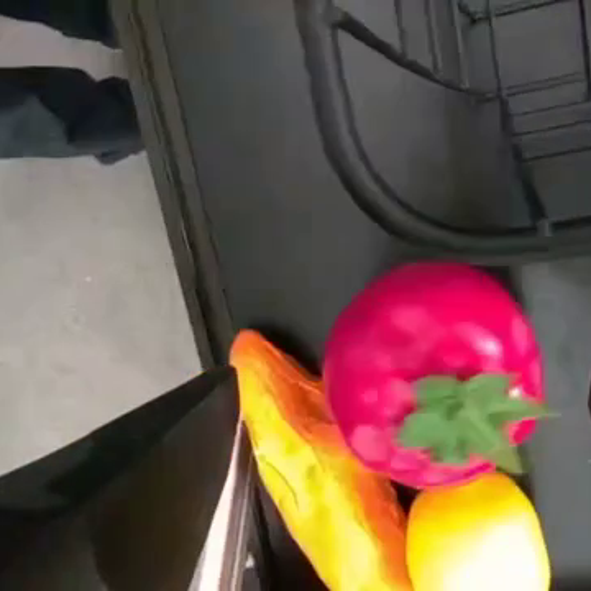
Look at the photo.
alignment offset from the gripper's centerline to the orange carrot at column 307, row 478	Left: 0.035m, down: 0.077m
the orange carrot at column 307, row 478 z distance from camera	0.198m
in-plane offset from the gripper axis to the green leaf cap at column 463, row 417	Right: 0.014m, down: 0.026m
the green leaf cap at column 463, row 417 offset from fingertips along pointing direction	0.029m
